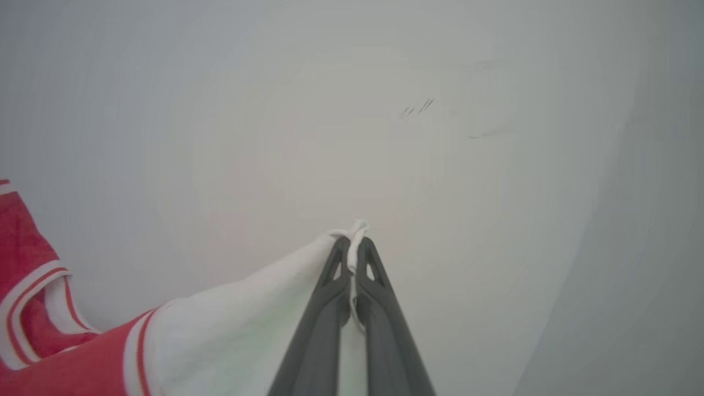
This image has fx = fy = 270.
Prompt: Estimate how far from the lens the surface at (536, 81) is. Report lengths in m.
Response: around 0.290 m

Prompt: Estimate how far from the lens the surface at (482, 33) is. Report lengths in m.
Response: around 0.294 m

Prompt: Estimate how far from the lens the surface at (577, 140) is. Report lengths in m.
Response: around 0.305 m

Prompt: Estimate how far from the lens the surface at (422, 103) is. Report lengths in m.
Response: around 0.310 m

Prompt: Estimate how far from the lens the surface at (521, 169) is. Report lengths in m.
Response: around 0.311 m

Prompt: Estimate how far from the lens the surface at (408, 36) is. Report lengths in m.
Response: around 0.313 m

